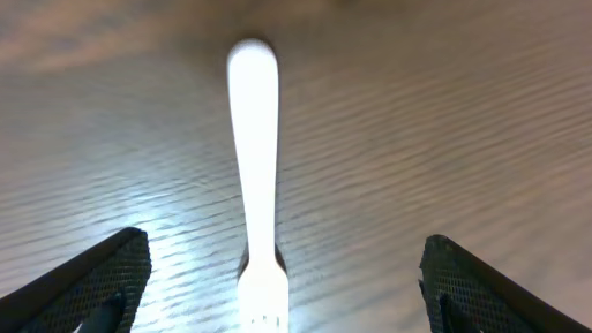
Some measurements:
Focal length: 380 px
Along the gripper's pointing direction, would the white fork lie beyond a 0.13 meters advance? (Y/N) -> N.
What horizontal-and-vertical displacement aligns the gripper with the white fork? -> 0.014 meters to the left, 0.026 meters up.
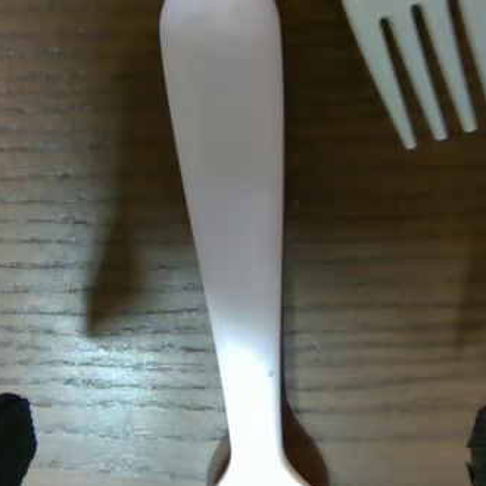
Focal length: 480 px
Along the gripper's pointing direction, would the white spoon at x=220, y=34 lie beyond a 0.06 meters advance? (Y/N) -> N.
What horizontal-and-vertical displacement aligns the gripper with the white spoon at x=220, y=34? -> 0.005 meters to the left, 0.073 meters up.
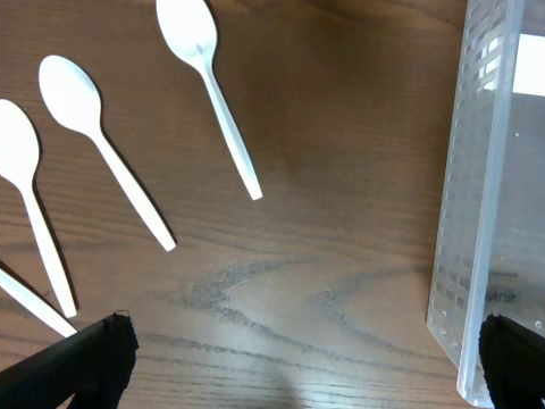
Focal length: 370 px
Along the gripper's pointing direction, would the white spoon at x=11, y=141 lie beyond a 0.12 meters advance? (Y/N) -> Y.
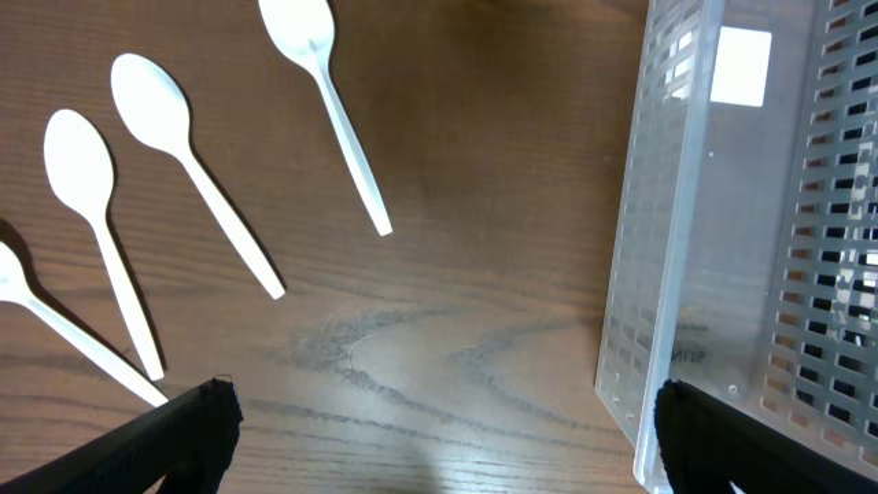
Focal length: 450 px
Along the gripper's pointing direction, would the white spoon at x=74, y=148 lie beyond a 0.3 meters advance? (Y/N) -> N.
